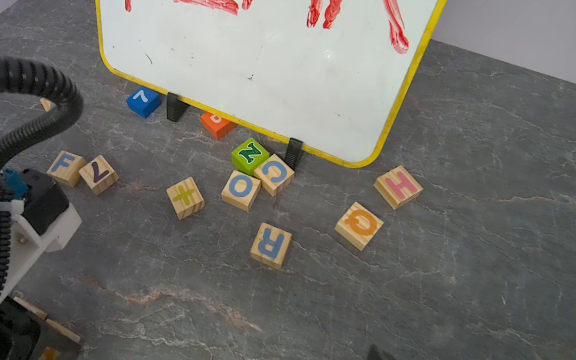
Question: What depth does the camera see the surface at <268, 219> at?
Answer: approx. 33.1 centimetres

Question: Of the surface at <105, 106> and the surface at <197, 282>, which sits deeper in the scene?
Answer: the surface at <105, 106>

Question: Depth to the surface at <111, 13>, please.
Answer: approx. 35.4 centimetres

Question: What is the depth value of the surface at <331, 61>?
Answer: approx. 30.9 centimetres

